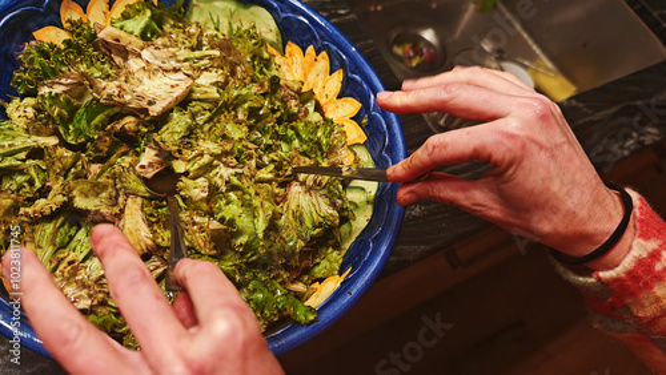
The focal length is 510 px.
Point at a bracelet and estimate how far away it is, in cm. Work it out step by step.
Pixel: (610, 238)
Endpoints: (574, 263), (630, 196)
Span in the image = sqrt((630 - 574)^2 + (263 - 196)^2) = 87 px
Physical span ≈ 7.0 cm
Depth = focal length * physical span / span in the image = 510 * 7.0 / 87 = 41.0 cm
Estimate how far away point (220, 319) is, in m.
0.262
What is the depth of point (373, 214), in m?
0.446
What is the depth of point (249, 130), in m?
0.439
